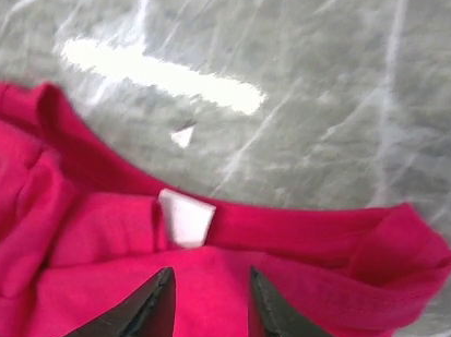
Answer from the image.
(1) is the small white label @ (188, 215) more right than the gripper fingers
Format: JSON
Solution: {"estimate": false}
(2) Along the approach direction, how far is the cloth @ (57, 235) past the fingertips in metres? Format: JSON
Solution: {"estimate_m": 0.039}
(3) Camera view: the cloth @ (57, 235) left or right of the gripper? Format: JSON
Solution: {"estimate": "left"}
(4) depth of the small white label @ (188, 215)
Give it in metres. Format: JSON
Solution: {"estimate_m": 0.191}
